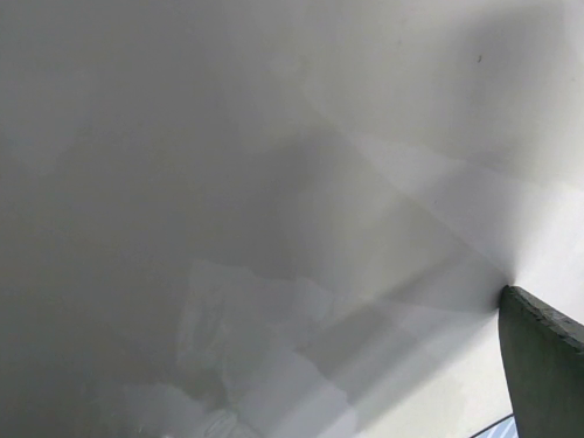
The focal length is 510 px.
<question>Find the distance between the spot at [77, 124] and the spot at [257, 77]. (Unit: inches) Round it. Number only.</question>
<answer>1</answer>
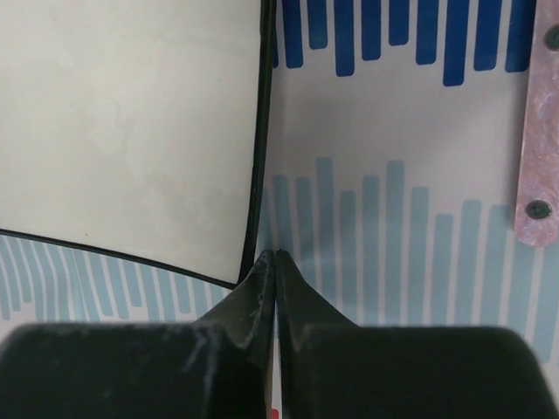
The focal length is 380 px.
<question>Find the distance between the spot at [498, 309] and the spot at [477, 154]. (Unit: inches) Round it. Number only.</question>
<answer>2</answer>
